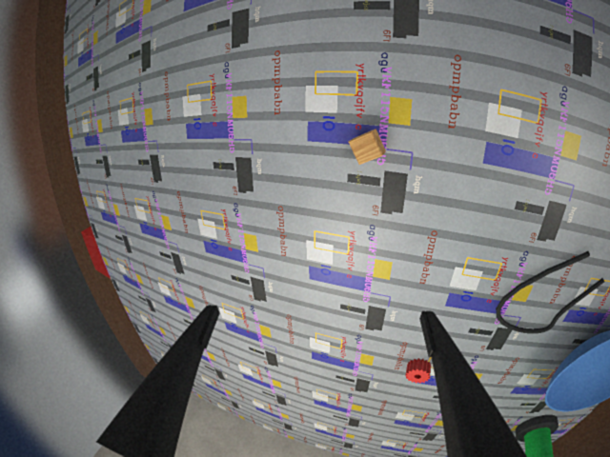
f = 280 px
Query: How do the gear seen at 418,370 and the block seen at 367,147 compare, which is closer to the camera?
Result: block
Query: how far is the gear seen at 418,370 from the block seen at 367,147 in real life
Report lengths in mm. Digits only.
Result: 286
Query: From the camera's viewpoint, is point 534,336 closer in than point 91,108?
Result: Yes.
